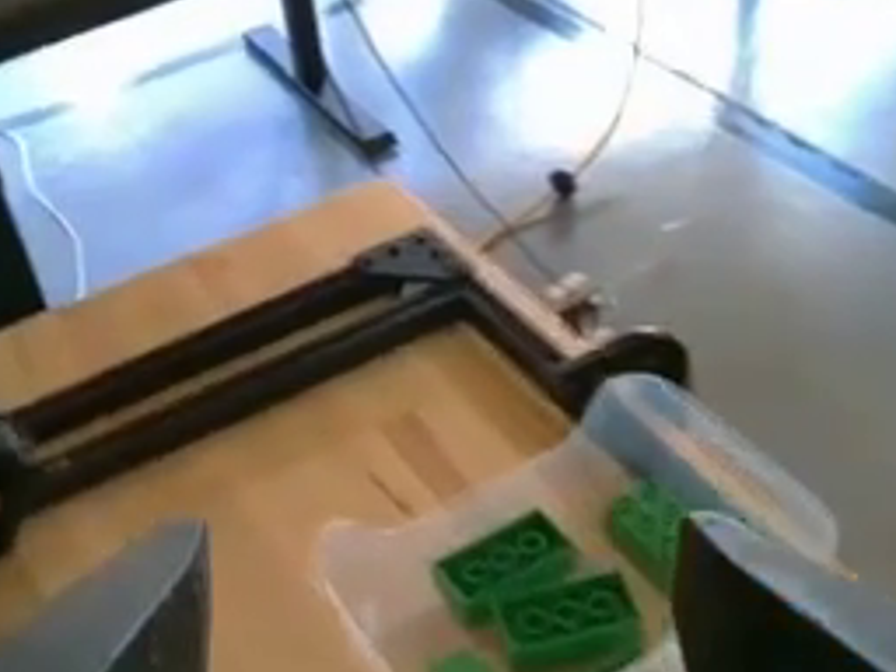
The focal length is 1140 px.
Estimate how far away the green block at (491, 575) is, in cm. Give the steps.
Physical size ≈ 6.9 cm
Opposite edges: (446, 599), (566, 536)
Size in the image = √((566 − 446)² + (599 − 536)²) = 136 px
Depth = focal length × physical size / size in the image = 1140 × 6.9 / 136 = 57.8 cm
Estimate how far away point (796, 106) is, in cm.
247.8
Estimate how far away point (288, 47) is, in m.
3.025
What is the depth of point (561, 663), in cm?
51.8
